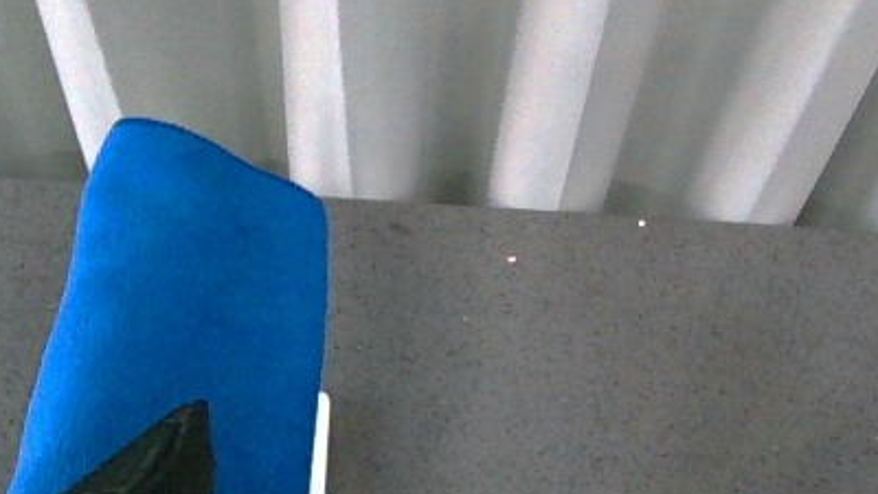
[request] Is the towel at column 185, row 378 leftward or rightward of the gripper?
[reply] The answer is left.
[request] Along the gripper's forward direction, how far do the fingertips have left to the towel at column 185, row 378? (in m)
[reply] Approx. 0.184 metres.
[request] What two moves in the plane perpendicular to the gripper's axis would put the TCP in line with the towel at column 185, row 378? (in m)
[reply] Move 0.119 metres to the left and 0.134 metres down.
